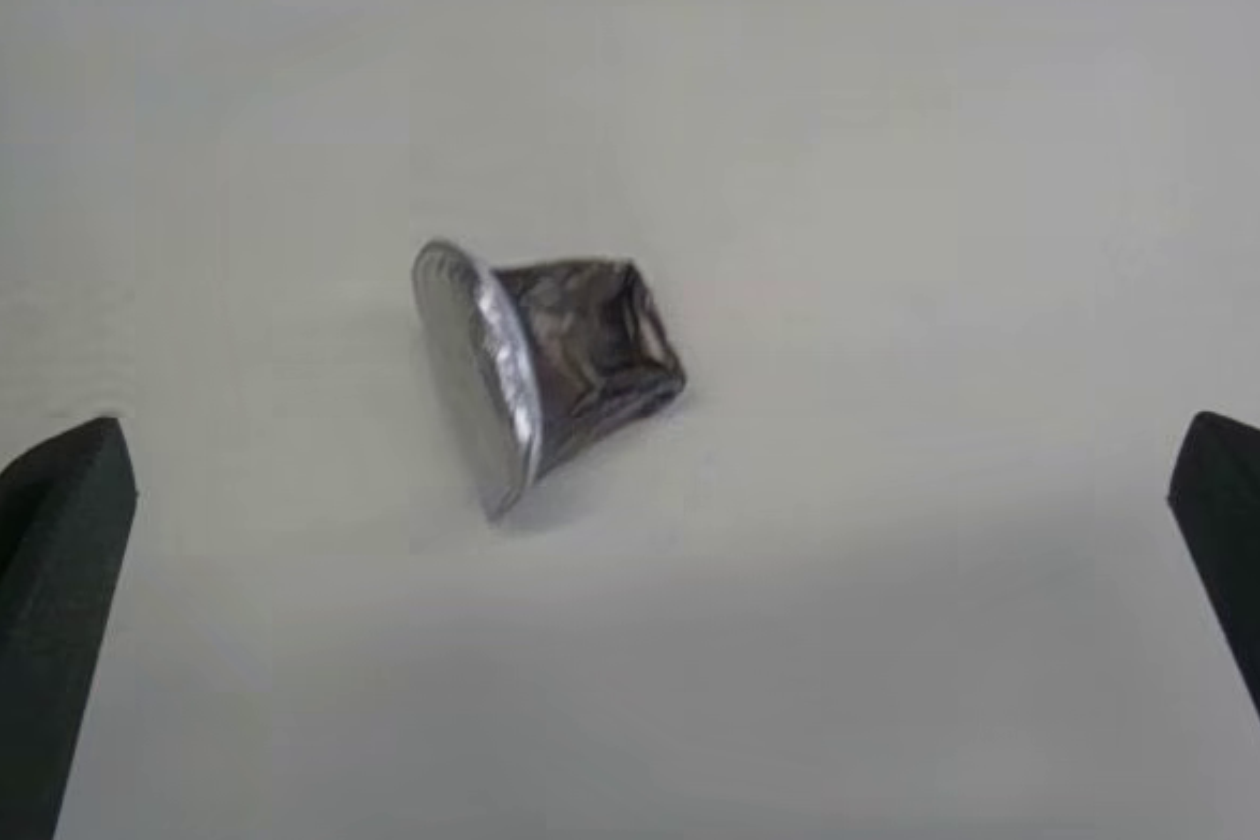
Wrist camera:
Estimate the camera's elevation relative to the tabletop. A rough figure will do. It's 189 mm up.
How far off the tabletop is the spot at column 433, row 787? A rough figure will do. Its height is 0 mm.
